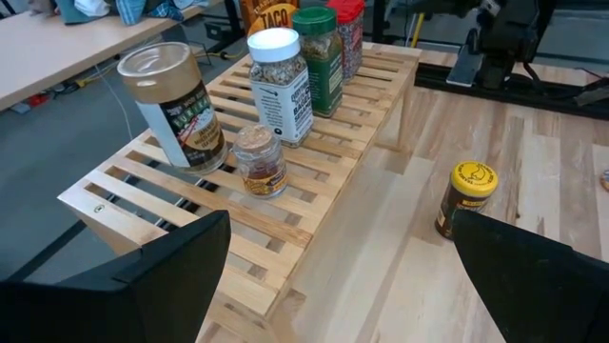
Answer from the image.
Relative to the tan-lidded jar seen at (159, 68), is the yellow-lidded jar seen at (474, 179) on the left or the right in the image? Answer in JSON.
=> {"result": "right"}
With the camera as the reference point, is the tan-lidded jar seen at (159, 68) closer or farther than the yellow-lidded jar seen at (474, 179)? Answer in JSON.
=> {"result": "closer"}
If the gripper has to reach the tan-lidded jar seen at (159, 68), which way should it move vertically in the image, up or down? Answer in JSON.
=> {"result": "up"}
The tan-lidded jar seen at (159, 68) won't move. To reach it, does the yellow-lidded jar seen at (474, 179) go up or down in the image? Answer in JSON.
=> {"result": "up"}
